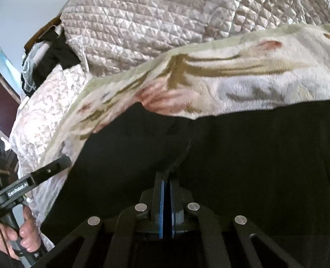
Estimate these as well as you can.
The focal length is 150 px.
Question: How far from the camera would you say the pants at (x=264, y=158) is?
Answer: 9.3 cm.

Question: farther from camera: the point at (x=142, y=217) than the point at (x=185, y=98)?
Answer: no

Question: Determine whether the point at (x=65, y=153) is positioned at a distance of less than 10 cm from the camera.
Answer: no

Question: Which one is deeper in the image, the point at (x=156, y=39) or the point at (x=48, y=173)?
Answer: My answer is the point at (x=156, y=39).

